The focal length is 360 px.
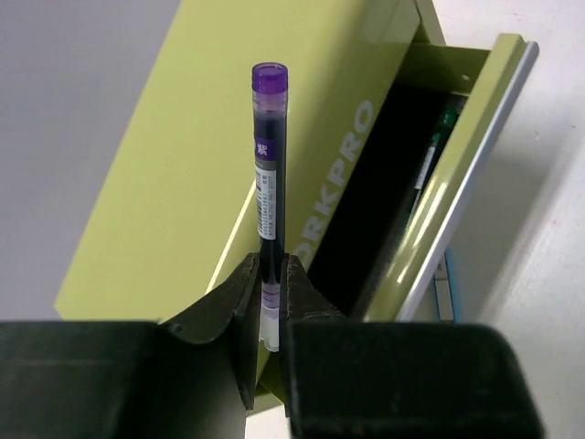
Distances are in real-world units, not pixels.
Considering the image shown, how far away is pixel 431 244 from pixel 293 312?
4.83 inches

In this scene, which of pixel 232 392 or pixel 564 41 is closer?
pixel 232 392

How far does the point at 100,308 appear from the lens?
0.218m

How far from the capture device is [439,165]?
187 mm

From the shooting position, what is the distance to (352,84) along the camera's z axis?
7.15 inches

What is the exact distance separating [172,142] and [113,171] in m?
0.059

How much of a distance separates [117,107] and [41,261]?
199 mm

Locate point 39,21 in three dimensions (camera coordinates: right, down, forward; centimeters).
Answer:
(-23.5, -19.3, 34.0)

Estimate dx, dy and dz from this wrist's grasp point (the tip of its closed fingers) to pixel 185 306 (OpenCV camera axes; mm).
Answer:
(-45, 25, 30)

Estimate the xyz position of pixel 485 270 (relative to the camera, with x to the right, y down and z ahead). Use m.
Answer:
(0.162, 0.038, 0.287)

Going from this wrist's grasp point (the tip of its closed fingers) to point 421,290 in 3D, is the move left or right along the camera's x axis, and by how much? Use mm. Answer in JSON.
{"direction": "right", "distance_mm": 77}

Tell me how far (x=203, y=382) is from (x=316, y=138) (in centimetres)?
14.1

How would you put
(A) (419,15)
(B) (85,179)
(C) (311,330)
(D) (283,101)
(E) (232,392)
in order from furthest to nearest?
1. (B) (85,179)
2. (A) (419,15)
3. (D) (283,101)
4. (E) (232,392)
5. (C) (311,330)

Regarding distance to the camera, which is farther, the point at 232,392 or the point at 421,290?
the point at 421,290

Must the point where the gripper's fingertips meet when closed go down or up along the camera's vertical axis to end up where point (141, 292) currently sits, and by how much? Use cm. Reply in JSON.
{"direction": "down", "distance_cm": 2.2}

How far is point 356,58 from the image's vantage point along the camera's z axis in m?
0.176

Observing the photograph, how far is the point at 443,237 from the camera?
0.186 m

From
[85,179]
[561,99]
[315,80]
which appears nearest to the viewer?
[315,80]

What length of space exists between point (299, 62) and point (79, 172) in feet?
1.118

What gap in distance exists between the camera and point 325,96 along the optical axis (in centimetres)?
17.2

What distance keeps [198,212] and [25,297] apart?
35.5cm

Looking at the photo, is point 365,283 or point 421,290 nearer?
point 421,290

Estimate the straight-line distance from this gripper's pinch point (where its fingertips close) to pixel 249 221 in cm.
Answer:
3.2

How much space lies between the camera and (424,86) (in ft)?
0.834

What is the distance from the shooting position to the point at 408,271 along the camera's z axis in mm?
184

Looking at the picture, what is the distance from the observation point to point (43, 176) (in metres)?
0.385

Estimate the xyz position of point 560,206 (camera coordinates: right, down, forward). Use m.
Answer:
(0.208, -0.013, 0.268)
